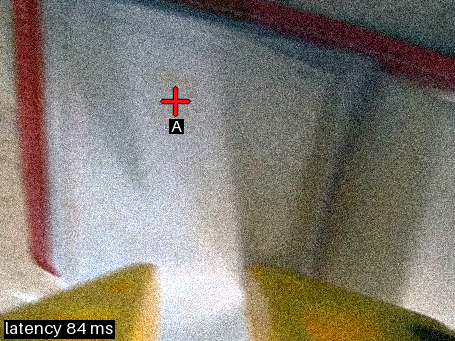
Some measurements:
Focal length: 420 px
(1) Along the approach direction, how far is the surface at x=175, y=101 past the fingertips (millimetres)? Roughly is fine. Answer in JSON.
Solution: {"answer_mm": 11}
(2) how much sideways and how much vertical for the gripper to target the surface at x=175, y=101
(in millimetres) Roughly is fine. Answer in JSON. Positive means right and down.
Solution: {"right_mm": -6, "down_mm": -39}
